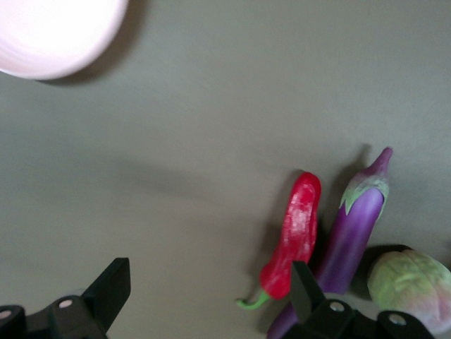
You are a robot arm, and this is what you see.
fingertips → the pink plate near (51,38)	10.8 inches
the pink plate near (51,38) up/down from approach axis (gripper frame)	up: 7.3 inches
